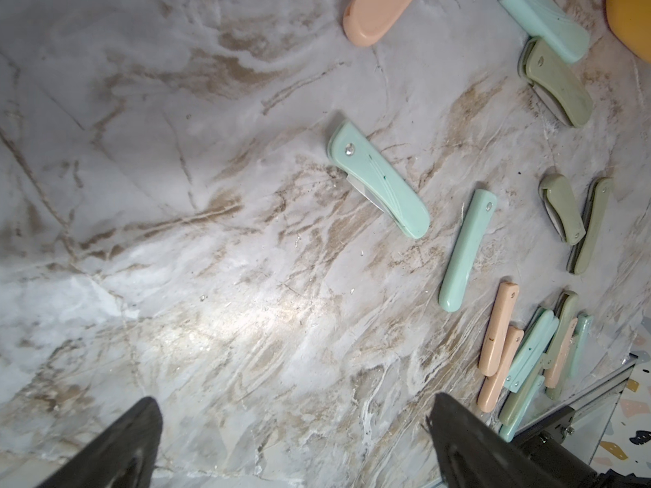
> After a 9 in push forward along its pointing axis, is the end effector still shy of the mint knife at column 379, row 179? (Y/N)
N.
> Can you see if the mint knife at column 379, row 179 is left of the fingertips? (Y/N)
N.
